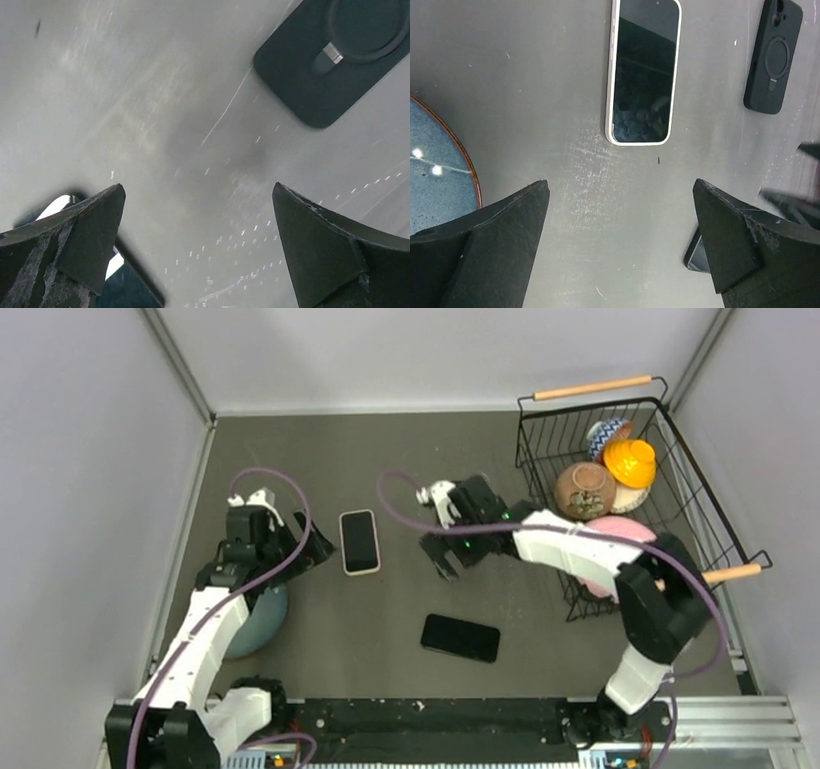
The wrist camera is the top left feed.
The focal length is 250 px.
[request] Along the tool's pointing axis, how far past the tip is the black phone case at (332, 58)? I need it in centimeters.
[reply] 7.6 cm.
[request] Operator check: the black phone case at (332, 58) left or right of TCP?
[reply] Right.
